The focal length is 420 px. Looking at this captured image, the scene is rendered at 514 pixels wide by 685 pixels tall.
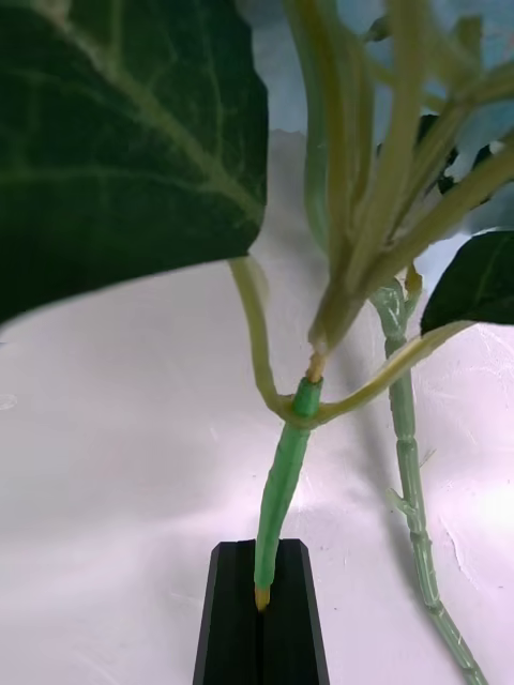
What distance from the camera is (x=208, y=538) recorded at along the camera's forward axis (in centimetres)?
12.3

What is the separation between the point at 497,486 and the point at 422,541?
0.03 metres

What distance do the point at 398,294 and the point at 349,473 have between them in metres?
0.05

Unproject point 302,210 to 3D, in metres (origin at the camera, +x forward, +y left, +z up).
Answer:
(0.102, -0.012, 0.033)

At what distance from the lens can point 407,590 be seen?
0.14 metres

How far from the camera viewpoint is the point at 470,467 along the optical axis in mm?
127

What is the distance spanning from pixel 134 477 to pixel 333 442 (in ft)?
0.18

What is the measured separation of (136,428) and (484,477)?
0.10 m

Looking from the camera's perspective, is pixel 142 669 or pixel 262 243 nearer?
pixel 262 243

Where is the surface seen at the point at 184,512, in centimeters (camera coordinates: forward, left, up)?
(12.0, 1.9, -4.8)

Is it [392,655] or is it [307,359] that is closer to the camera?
[307,359]

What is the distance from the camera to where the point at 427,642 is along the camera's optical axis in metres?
0.14

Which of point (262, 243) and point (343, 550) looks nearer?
point (262, 243)

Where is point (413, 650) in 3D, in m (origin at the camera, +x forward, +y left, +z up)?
(0.142, -0.056, -0.105)

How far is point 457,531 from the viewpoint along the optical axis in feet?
0.43

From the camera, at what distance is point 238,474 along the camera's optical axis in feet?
0.39

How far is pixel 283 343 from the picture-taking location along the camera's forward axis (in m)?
0.11

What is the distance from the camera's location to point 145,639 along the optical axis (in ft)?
0.42

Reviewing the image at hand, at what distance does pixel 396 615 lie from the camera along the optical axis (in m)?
0.14

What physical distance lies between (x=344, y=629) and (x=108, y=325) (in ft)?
0.40
